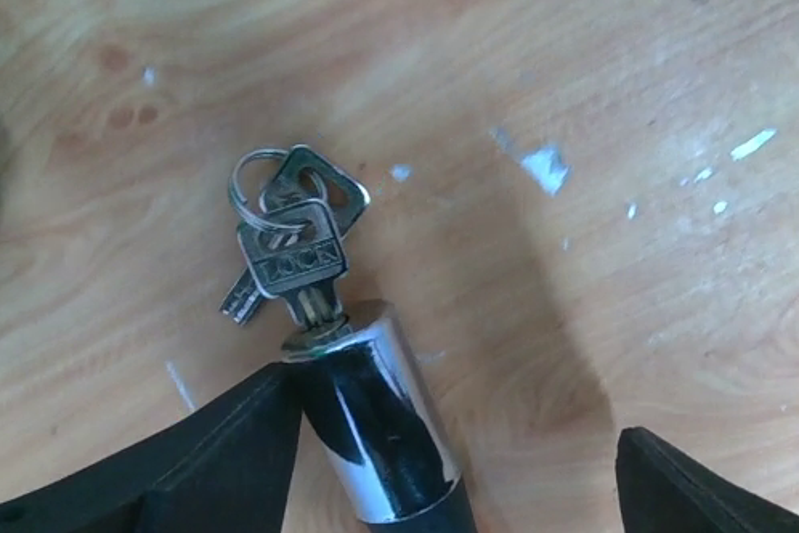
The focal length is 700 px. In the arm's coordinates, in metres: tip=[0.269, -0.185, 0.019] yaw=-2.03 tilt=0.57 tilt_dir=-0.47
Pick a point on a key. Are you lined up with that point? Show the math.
Key: at (297, 267)
Spot straight below the gripper: (455, 436)
Gap right in the image: about -0.030 m
Gap up in the image: about 0.036 m
Image right, in the arm's axes = (cos(yaw), sin(yaw)) = (cos(-2.03), sin(-2.03)) = (-0.443, -0.896)
Image up, in the arm's axes = (-sin(yaw), cos(yaw)) = (0.896, -0.443)
Move = gap right * image right + gap up * image up = -0.030 * (-0.443, -0.896) + 0.036 * (0.896, -0.443) = (0.046, 0.011) m
Goal = tip + move = (0.269, -0.185) + (0.046, 0.011) = (0.315, -0.174) m
Length of the move = sqrt(0.046^2 + 0.011^2) = 0.047 m
Lined up (within 0.02 m)? 0.047 >= 0.02, so no
